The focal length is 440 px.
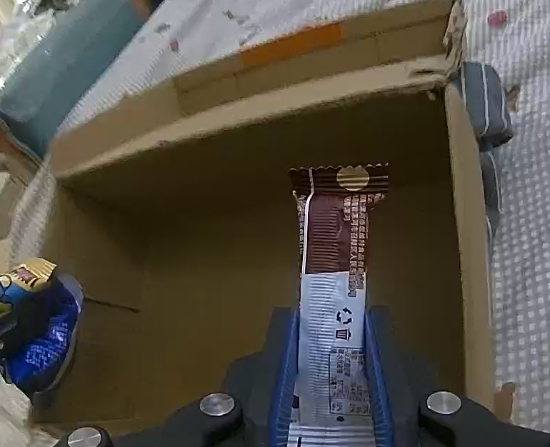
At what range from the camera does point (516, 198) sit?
272 millimetres

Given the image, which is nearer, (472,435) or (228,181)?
(472,435)

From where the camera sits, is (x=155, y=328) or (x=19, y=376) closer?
(x=19, y=376)

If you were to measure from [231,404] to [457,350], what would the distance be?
0.18m

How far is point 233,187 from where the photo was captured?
294mm

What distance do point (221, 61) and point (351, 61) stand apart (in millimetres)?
130

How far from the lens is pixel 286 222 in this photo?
0.31m

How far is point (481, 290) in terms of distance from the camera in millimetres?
160

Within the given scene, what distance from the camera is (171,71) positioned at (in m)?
0.61

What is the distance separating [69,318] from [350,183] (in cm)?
17.9

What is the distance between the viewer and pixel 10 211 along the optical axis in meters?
2.23

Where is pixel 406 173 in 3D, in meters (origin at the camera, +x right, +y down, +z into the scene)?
(0.076, -0.029, 0.247)

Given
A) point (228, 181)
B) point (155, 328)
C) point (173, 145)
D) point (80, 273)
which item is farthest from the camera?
point (155, 328)

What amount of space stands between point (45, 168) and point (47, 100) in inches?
4.06

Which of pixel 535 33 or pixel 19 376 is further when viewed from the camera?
pixel 535 33

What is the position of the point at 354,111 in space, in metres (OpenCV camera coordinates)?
(0.035, -0.050, 0.191)

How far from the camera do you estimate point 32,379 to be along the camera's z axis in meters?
0.20

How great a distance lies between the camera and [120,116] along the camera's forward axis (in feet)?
1.22

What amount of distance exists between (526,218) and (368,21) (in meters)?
0.20

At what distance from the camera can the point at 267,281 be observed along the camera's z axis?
30.1 centimetres

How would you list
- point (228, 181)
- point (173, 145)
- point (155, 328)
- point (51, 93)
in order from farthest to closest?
point (51, 93) > point (155, 328) > point (228, 181) > point (173, 145)

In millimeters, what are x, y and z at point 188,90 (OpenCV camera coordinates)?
(-90, -134, 428)

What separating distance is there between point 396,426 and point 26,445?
1.512 ft
